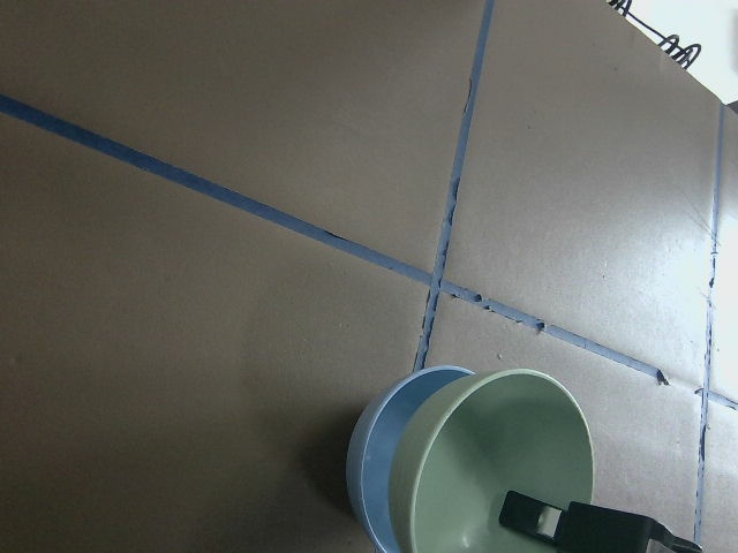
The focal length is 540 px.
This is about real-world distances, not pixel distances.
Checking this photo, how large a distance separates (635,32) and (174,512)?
68.2cm

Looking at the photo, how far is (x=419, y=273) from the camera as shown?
43.0cm

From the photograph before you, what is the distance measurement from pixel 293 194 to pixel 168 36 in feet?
0.428

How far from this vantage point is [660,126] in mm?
629

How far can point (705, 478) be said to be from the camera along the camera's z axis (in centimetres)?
58.4

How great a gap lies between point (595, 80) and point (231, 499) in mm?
542

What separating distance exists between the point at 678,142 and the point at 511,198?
0.300 m

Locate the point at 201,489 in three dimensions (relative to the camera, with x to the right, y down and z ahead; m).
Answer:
(-0.103, 0.128, 0.328)

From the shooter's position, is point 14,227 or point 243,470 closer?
point 14,227

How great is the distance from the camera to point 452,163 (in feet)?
1.517

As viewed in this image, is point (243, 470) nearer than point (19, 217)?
No

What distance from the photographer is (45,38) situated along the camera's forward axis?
0.317 metres

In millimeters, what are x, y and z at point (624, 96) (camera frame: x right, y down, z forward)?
(286, -206, 600)

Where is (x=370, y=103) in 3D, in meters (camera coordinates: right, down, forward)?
(0.001, -0.141, 0.428)

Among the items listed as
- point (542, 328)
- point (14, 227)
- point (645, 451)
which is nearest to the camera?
point (14, 227)

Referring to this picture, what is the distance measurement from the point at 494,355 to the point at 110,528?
30.7 cm

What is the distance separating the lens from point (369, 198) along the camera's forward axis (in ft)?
1.366

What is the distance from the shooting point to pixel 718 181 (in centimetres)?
68.0

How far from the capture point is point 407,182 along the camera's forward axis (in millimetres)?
436

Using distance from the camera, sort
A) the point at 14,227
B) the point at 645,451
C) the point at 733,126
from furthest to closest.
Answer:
the point at 733,126 > the point at 645,451 > the point at 14,227

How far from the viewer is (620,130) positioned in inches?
23.19

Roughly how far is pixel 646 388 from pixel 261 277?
1.383ft
